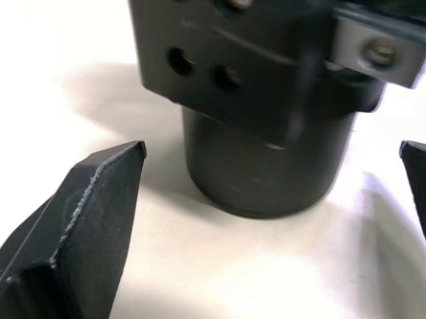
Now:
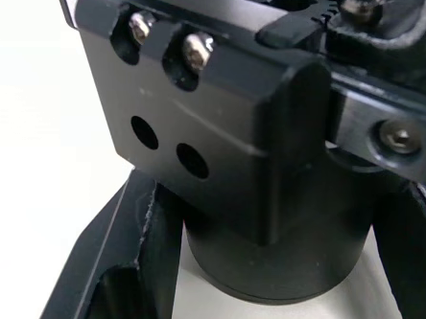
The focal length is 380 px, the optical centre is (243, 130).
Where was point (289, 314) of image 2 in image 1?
[282, 229]
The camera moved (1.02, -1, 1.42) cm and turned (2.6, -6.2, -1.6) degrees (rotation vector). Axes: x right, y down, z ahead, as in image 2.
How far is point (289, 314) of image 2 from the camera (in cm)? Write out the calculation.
In image 1: (282, 229)
Lens distortion: small
Corrected for the turn = (282, 229) rotated by (-2.6, 6.2, 1.6) degrees = (322, 251)
Disparity in y = 251 - 314 = -63 px
Pixels from centre = 251 - 130 = 121 px
Depth = (focal length · move down - pixels from centre · move ahead) / disparity = (380 · (-1) - 121 · 1.42) / (-63) = (-380 - 171.82) / (-63) = -551.82 / (-63) = 8.8 cm
